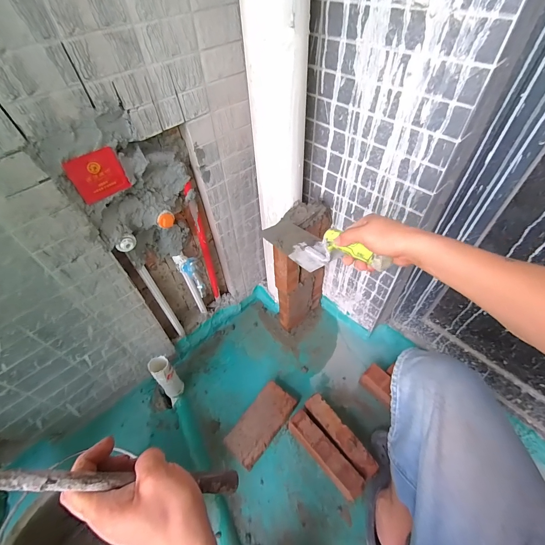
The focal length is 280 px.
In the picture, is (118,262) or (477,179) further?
(118,262)

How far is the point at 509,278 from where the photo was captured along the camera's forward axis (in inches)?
12.59

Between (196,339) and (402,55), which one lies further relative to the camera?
(196,339)

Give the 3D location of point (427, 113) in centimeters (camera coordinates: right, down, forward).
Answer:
(25.2, -25.8, 46.3)

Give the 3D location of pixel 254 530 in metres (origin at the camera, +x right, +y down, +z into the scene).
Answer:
(-0.042, 0.623, 0.686)

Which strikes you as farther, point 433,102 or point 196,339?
point 196,339

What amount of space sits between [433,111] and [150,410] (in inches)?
40.18

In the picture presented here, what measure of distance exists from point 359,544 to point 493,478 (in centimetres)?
45.2

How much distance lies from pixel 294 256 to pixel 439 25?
0.398 meters

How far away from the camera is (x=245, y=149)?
66.6 cm

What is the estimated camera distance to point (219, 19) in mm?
481

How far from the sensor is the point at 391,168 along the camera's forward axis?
0.562 meters

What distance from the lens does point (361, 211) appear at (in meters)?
0.679

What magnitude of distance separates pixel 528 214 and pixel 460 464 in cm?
43.3

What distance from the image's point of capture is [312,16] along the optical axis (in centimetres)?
51.1

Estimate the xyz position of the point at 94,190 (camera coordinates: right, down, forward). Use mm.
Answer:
(-309, -143, 494)

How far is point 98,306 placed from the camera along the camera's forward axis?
62.5cm

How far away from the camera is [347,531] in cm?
67.5

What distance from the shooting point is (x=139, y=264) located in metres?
0.663

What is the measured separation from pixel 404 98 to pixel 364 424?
82.1 centimetres

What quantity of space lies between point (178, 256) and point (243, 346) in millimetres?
420

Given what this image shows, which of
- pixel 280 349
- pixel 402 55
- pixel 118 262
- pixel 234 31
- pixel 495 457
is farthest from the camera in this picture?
pixel 280 349

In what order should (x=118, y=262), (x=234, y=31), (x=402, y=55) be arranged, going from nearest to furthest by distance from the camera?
(x=402, y=55), (x=234, y=31), (x=118, y=262)
